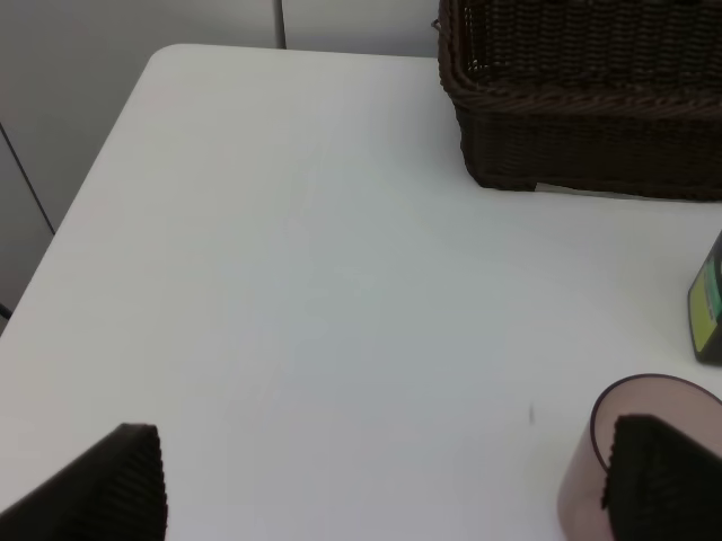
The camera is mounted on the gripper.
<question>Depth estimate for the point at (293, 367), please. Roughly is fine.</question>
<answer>Around 434mm.</answer>
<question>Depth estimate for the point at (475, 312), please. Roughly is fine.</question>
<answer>Around 461mm.</answer>
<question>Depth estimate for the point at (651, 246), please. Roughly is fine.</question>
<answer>Around 498mm.</answer>
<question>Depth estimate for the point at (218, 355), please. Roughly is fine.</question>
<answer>Around 439mm.</answer>
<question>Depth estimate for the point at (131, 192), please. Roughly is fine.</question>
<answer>Around 534mm.</answer>
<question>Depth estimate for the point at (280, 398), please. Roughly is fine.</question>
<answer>Around 420mm.</answer>
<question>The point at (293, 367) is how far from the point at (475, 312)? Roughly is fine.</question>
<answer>127mm</answer>
